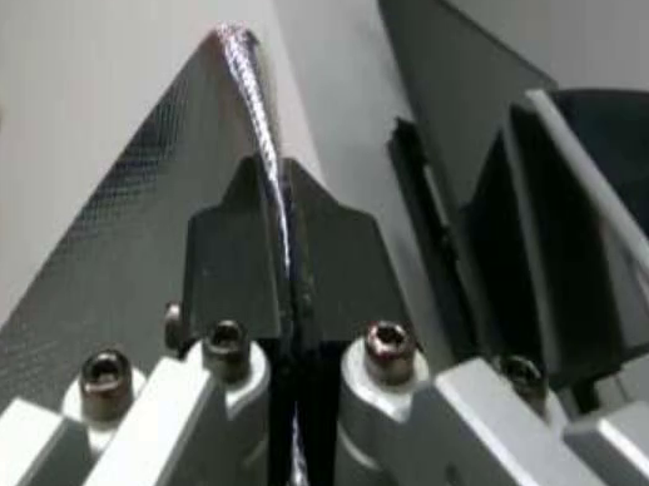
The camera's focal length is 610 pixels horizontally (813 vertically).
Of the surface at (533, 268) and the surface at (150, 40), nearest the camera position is the surface at (533, 268).
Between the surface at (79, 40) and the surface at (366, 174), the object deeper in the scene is the surface at (79, 40).
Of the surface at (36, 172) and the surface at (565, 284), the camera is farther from the surface at (36, 172).
